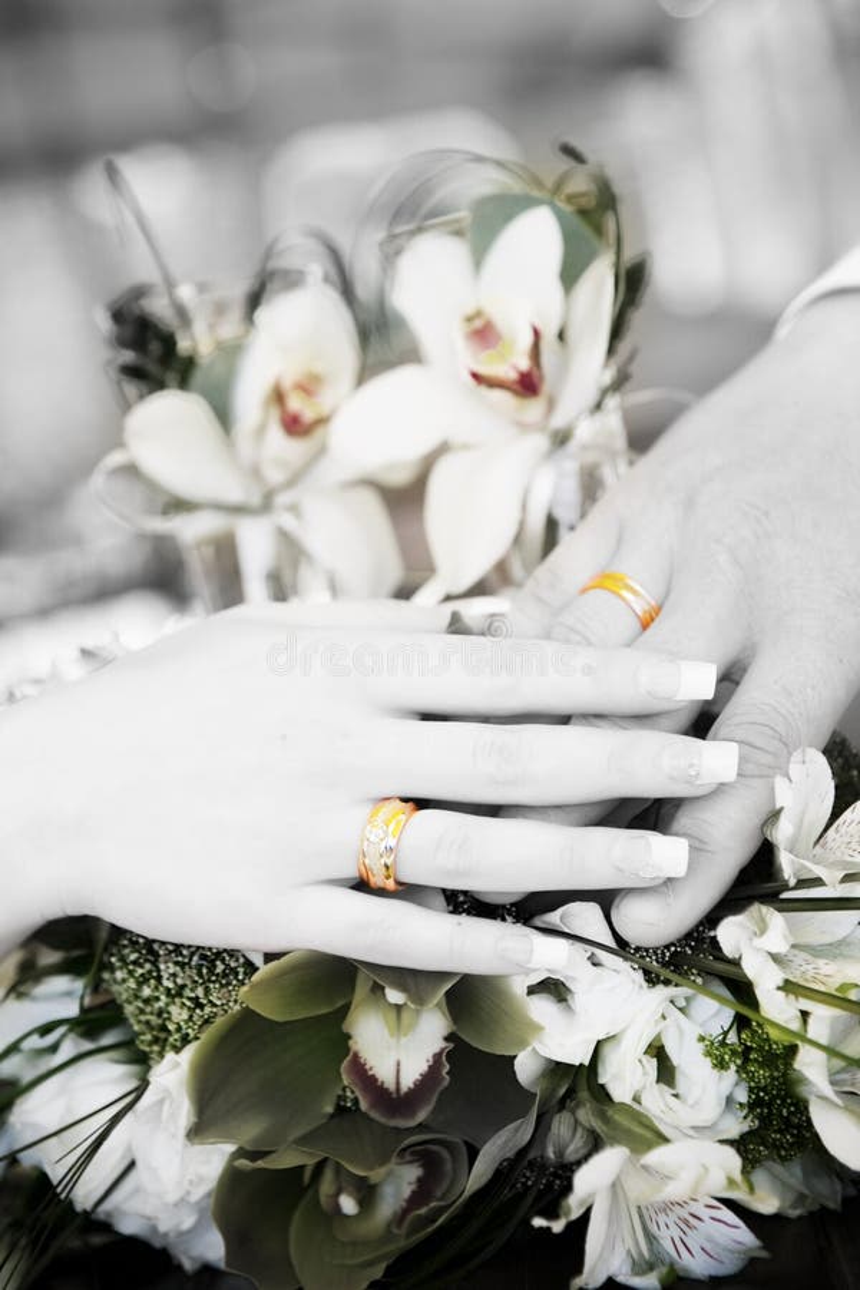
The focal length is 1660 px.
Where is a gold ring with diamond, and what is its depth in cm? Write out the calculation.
Location: (383, 843)
Endpoints: (373, 889), (393, 797)
Size in pixels = √((393 - 373)² + (889 - 797)²) = 94 px
Real size ≈ 1.9 cm
Depth = focal length · real size / size in pixels = 1660 · 1.9 / 94 = 33.6 cm
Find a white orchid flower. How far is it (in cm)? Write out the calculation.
Location: (482, 386)
Endpoints: (424, 598), (542, 202)
Size in pixels = √((542 - 424)² + (598 - 202)²) = 413 px
Real size ≈ 10.3 cm
Depth = focal length · real size / size in pixels = 1660 · 10.3 / 413 = 41.4 cm
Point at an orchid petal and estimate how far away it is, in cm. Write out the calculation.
Location: (407, 420)
Endpoints: (328, 436), (490, 409)
Size in pixels = √((490 - 328)² + (436 - 409)²) = 164 px
Real size ≈ 4.2 cm
Depth = focal length · real size / size in pixels = 1660 · 4.2 / 164 = 42.5 cm
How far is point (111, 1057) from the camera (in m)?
0.351
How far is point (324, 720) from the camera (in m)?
0.341
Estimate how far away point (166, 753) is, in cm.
34.3
